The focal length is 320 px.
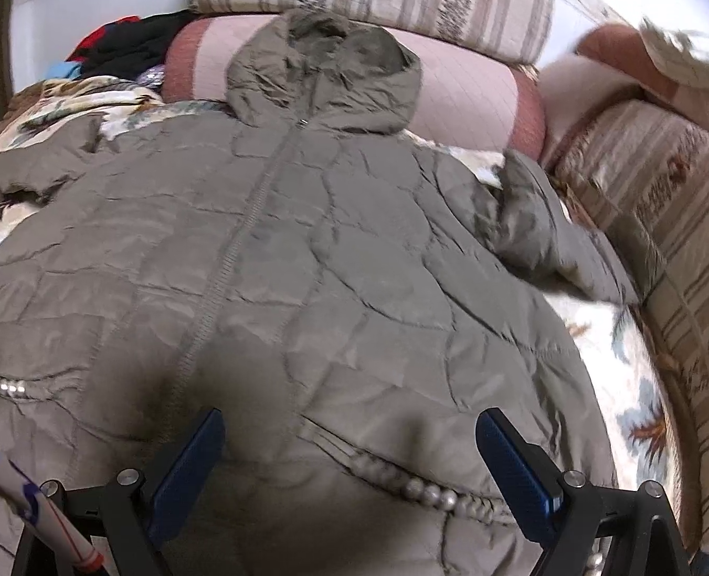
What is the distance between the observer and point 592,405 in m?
0.154

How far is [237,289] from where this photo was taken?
19.1 cm

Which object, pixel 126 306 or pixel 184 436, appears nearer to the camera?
pixel 184 436

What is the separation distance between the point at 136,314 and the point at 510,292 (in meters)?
0.259

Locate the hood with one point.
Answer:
[322,66]

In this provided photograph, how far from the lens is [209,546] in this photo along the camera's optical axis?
0.291ft

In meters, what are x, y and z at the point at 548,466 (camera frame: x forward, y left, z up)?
(0.067, -0.054, -0.047)

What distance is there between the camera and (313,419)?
140mm

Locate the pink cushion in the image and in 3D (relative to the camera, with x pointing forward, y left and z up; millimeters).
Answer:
(465,93), at (500, -206, 370)

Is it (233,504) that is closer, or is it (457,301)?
(233,504)

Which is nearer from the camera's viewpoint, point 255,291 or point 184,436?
point 184,436

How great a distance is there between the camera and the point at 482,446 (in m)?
0.098

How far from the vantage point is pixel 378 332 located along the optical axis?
0.186 meters

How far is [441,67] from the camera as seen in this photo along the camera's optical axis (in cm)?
48.5

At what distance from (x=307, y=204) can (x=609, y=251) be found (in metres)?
0.424

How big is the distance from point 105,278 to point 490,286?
27.9 centimetres

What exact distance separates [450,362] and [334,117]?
34.4cm

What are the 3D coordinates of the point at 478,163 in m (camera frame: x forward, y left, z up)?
(0.500, -0.212, 0.218)

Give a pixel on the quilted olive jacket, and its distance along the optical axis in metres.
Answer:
[272, 271], 0.206 metres

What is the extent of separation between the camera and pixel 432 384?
0.167 metres
